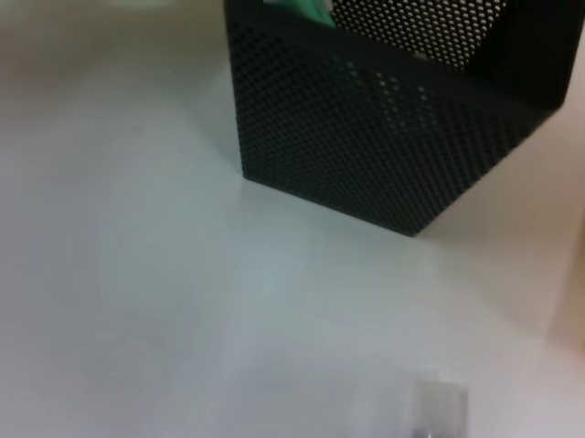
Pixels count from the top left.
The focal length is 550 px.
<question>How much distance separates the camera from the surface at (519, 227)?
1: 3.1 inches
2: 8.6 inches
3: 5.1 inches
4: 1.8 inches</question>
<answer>2: 8.6 inches</answer>
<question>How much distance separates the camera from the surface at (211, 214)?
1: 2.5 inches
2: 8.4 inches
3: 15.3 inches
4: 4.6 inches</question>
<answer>2: 8.4 inches</answer>
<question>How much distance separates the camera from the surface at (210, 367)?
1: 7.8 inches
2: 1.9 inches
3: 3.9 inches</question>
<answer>1: 7.8 inches</answer>
